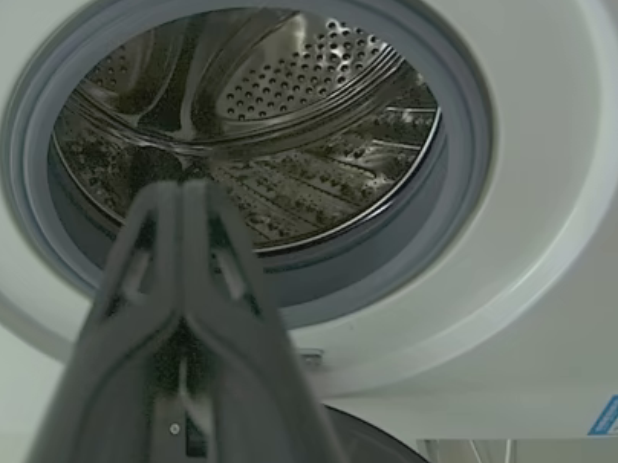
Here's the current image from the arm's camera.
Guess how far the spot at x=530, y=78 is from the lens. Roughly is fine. 50 centimetres
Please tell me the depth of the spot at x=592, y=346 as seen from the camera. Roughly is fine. 68 centimetres
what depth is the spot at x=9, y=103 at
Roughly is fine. 47 centimetres
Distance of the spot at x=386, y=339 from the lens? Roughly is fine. 68 centimetres
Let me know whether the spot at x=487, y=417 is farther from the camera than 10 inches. Yes
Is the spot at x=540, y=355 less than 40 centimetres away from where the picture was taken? No
